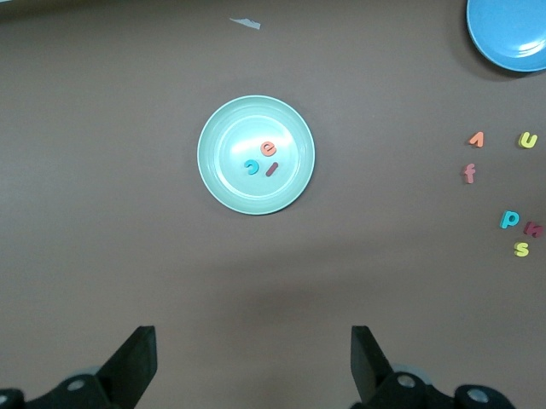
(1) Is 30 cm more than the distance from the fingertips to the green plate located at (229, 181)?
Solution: No
